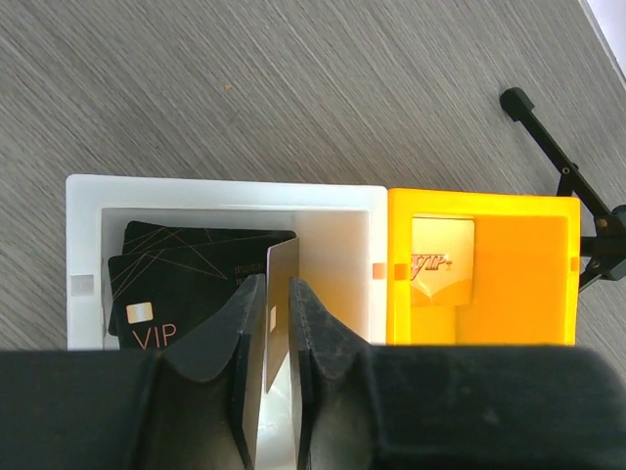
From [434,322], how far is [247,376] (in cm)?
22.1

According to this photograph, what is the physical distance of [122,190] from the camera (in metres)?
0.134

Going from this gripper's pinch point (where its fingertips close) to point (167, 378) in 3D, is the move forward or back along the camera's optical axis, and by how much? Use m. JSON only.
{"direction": "back", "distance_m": 0.110}

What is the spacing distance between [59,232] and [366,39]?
20.8 cm

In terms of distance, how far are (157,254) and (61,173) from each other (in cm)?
6.1

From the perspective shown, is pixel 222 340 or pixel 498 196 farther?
pixel 498 196

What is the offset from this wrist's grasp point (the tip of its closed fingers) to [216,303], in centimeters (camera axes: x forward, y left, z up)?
(5.7, 3.4, -1.5)

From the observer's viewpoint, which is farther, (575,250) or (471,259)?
(471,259)

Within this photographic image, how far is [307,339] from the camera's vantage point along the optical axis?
9.1cm

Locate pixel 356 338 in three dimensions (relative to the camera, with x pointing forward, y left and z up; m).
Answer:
(0.091, -0.009, -0.022)

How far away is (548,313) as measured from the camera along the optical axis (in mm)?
237

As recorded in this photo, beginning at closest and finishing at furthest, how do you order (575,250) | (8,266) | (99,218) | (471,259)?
(99,218) → (8,266) → (575,250) → (471,259)

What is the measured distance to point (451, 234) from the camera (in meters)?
0.274

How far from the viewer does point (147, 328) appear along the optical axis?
0.192 m

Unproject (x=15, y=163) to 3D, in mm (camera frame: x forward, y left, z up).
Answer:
(185, 138, 33)

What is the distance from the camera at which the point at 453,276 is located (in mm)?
276

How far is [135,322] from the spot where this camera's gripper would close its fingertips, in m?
0.082

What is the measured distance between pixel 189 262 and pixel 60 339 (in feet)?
0.238

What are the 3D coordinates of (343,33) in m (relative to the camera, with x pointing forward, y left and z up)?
(0.257, -0.018, 0.122)

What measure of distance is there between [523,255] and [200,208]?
0.627 feet

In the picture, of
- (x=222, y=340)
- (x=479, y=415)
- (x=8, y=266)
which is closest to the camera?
(x=479, y=415)

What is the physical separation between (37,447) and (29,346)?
20.0 cm

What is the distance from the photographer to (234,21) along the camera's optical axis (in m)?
0.228

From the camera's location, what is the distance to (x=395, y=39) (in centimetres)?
27.3

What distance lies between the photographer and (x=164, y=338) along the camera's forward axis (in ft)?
0.642

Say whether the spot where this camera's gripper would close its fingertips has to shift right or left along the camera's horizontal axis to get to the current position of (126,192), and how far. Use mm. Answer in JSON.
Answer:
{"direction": "left", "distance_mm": 47}
